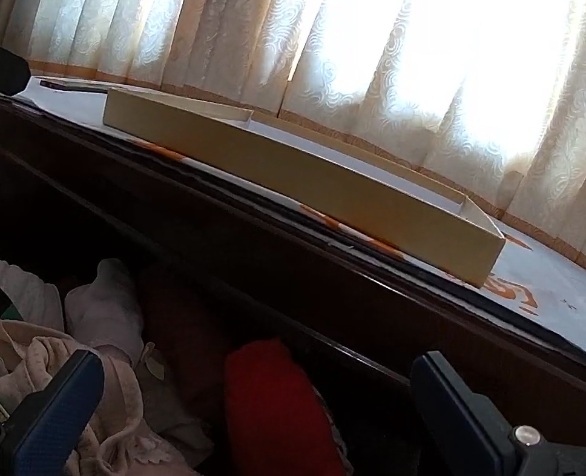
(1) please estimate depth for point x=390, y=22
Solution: around 58.3 centimeters
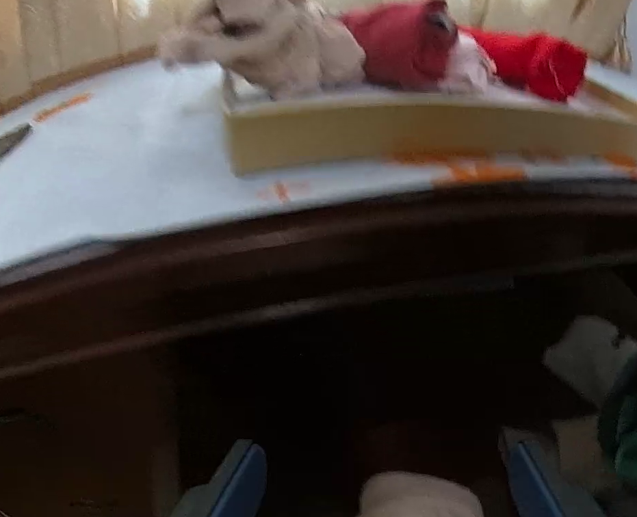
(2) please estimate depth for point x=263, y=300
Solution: around 17.3 centimeters
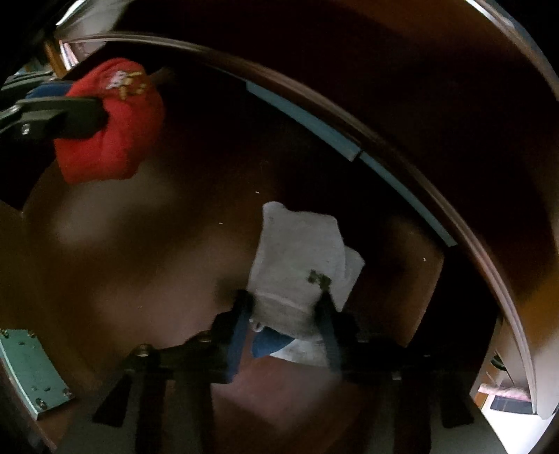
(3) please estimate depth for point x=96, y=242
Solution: around 10.0 centimeters
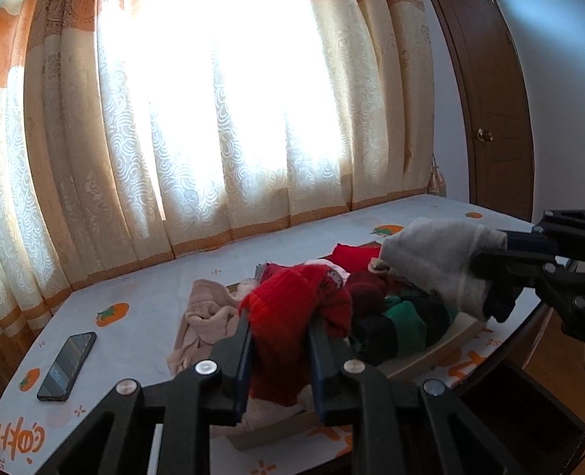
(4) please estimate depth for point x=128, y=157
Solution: around 47.4 centimeters
